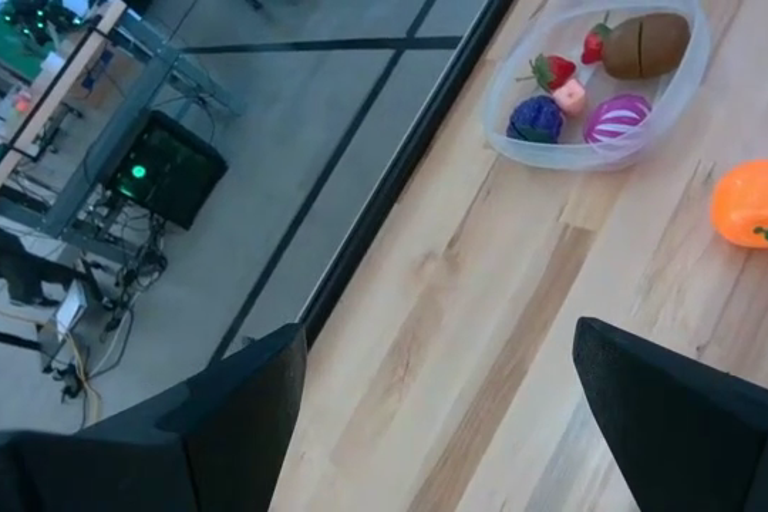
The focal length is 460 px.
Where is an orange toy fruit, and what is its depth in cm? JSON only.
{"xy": [763, 205], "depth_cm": 27.4}
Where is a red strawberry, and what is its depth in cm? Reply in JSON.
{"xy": [553, 68], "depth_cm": 43.3}
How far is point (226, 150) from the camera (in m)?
2.838
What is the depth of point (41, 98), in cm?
216.0
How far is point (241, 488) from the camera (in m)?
0.073
